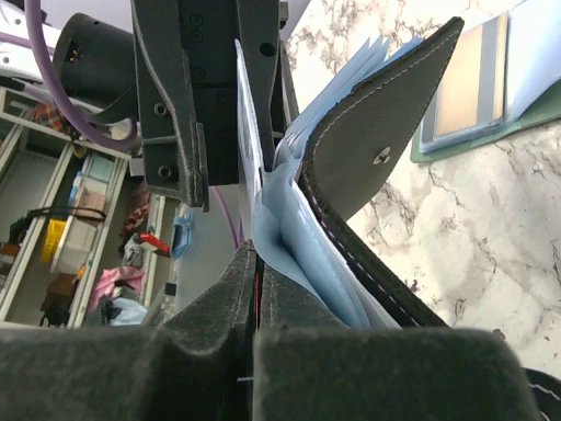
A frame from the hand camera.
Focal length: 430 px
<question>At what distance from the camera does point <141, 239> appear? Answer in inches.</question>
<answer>About 42.7 inches.</answer>
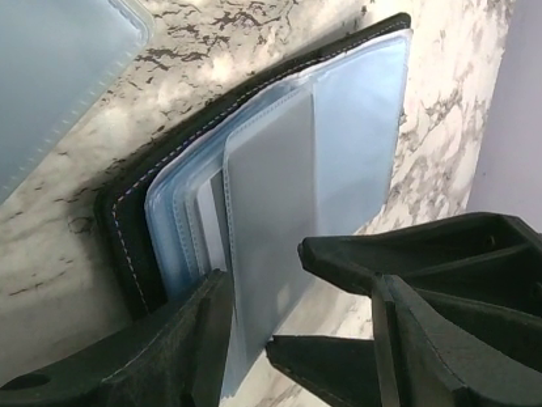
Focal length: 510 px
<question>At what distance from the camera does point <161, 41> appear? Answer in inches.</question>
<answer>About 5.1 inches.</answer>
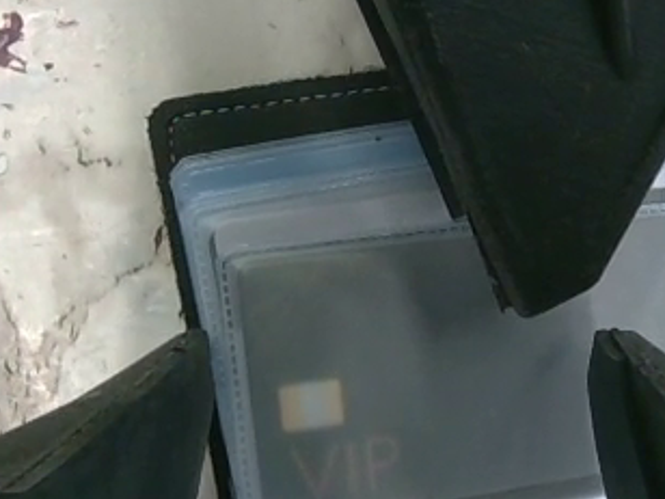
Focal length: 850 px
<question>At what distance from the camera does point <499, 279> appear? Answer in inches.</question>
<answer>About 4.5 inches.</answer>
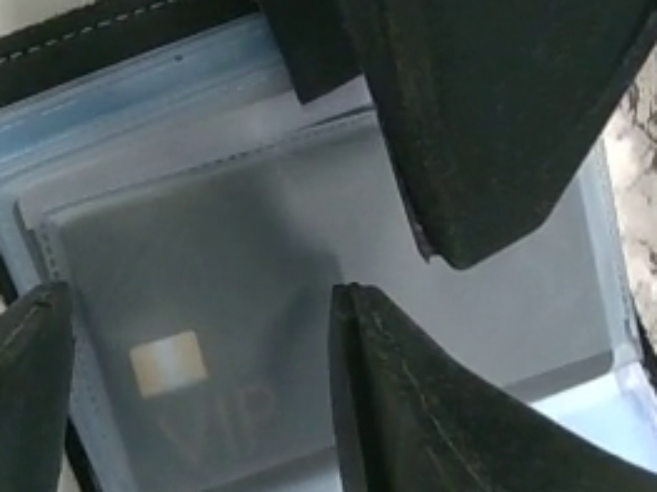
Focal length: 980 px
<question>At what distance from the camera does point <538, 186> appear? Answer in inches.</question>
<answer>About 4.3 inches.</answer>
